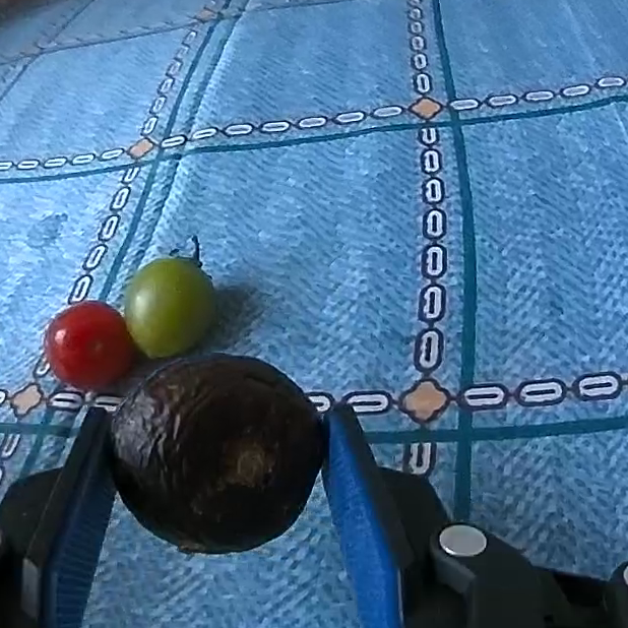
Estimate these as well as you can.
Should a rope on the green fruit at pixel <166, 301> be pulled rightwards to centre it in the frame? Yes.
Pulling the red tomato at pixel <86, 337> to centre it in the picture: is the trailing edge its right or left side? Left.
